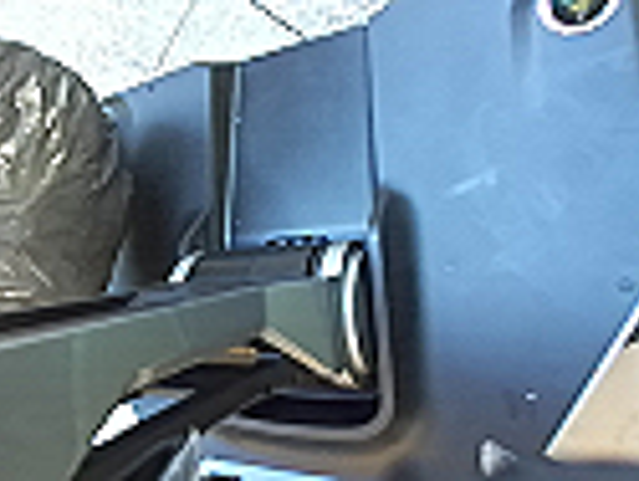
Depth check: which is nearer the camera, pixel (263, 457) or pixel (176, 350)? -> Pixel (176, 350).
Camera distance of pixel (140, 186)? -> ~55.6 centimetres.
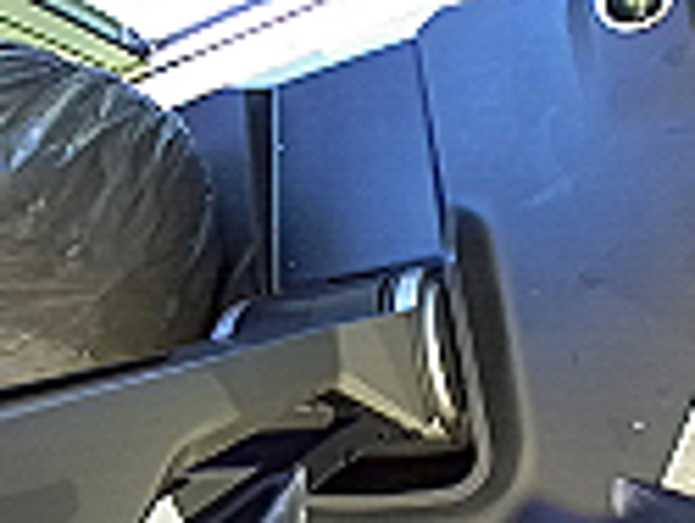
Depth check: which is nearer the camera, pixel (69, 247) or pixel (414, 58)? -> Pixel (69, 247).
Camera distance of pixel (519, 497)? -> ~36.0 centimetres.
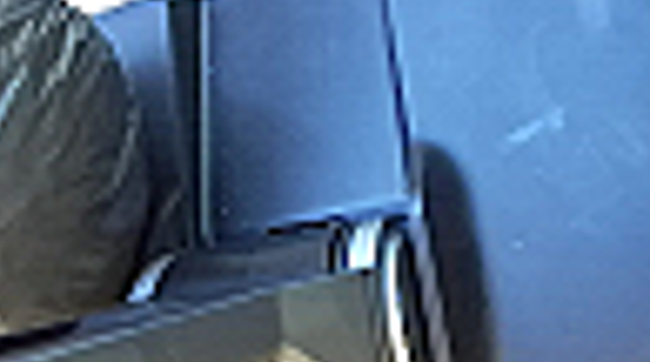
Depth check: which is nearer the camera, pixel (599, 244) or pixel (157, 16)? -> Pixel (599, 244).
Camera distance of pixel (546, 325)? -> ~37.0 centimetres.
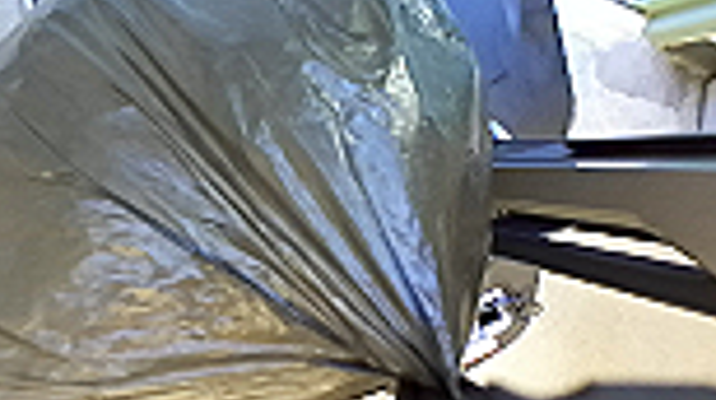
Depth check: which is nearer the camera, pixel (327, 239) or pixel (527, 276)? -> Pixel (327, 239).
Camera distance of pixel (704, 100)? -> ~137.0 centimetres.
